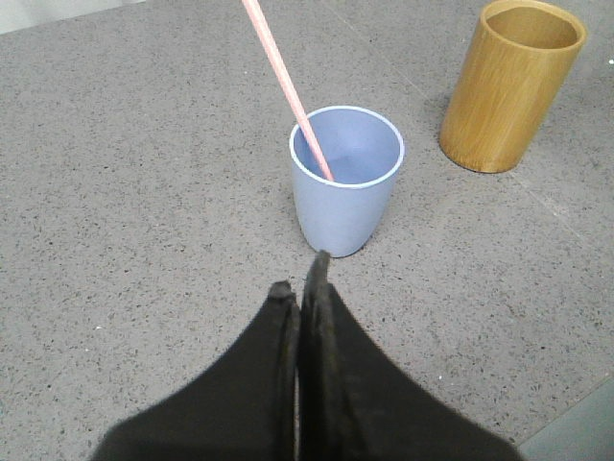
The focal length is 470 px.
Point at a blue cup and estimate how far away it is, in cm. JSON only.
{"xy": [340, 213], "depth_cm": 32.1}
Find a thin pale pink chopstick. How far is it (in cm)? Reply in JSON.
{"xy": [308, 134], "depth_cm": 32.6}
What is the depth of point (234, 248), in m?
0.390
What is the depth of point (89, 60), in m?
0.543
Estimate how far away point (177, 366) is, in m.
0.329
